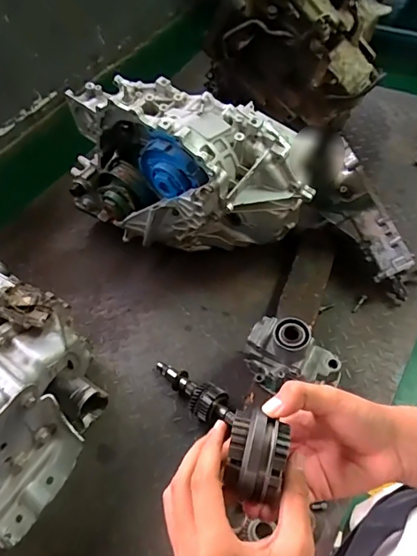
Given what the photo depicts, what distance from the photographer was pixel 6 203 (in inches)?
89.14

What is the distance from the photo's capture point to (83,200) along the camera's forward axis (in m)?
1.109

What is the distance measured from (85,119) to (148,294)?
0.434 metres

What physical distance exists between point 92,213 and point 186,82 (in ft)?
2.024

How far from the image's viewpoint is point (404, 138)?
1323 mm

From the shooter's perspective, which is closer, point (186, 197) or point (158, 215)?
point (186, 197)

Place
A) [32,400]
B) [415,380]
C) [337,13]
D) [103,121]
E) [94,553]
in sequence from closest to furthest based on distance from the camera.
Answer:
1. [32,400]
2. [94,553]
3. [103,121]
4. [337,13]
5. [415,380]

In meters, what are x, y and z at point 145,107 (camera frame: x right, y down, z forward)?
(-0.129, -0.352, 0.902)

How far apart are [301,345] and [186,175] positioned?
14.70 inches

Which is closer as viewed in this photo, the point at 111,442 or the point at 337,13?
the point at 111,442

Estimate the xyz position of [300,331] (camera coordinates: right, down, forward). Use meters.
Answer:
(0.163, 0.095, 0.771)

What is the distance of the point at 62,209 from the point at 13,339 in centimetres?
68.9

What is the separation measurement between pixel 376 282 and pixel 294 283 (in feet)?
0.611

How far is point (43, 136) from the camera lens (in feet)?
7.382

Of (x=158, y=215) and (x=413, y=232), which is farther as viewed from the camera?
(x=413, y=232)

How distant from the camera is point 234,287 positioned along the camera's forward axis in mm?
1054

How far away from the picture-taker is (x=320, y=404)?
14.05 inches

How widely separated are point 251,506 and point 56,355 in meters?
0.434

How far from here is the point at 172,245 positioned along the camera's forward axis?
1.108 meters

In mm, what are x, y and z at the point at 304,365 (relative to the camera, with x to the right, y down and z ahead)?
(170, 155, 779)

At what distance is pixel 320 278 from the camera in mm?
982

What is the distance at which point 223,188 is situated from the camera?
2.720 feet

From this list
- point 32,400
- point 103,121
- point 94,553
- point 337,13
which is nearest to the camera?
point 32,400
